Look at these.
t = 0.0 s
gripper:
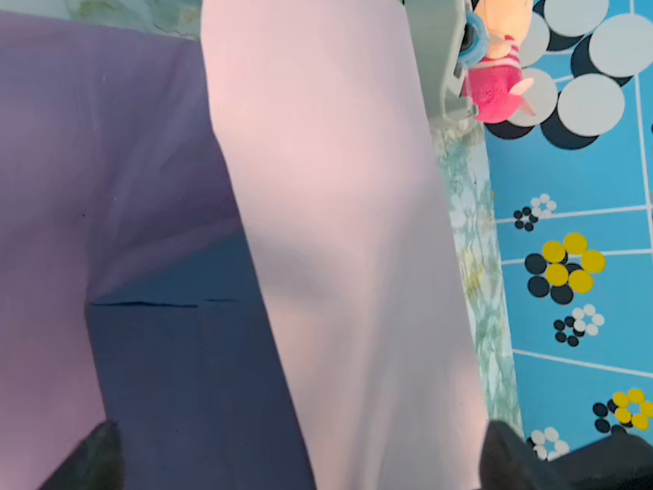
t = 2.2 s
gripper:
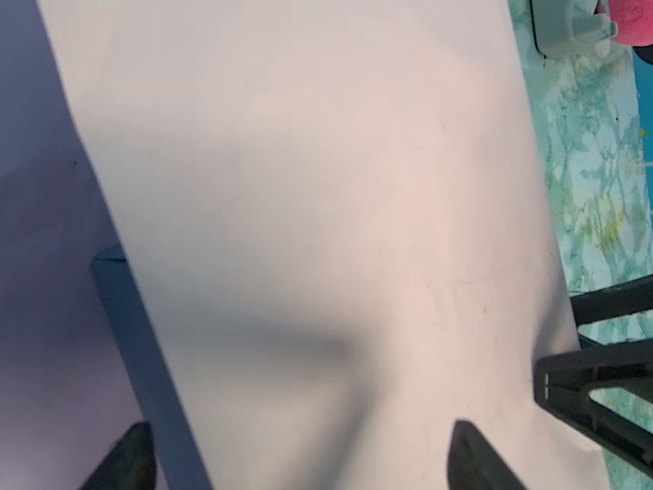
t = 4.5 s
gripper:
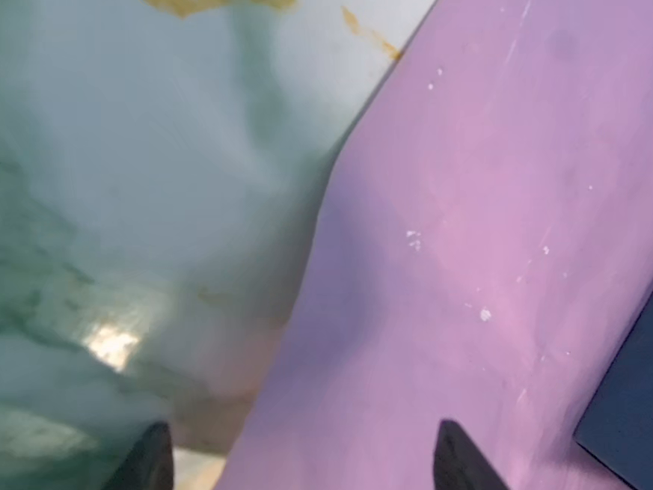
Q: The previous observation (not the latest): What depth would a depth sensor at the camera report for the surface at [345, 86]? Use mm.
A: around 102 mm
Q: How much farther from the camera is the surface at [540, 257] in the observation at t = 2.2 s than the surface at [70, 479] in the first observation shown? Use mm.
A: 94 mm
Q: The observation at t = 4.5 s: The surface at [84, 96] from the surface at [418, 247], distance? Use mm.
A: around 82 mm
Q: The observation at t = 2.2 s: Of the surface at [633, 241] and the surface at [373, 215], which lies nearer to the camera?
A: the surface at [373, 215]
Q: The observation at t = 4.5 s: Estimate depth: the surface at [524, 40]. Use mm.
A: around 116 mm
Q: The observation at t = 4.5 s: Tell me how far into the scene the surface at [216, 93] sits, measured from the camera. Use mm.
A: around 77 mm
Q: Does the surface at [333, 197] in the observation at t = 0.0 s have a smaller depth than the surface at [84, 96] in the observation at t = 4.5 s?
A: no
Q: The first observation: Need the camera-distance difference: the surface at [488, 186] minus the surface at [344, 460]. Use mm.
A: around 550 mm
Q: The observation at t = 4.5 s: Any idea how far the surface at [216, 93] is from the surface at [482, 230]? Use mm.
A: around 84 mm
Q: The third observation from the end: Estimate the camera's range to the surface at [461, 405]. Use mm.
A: around 188 mm
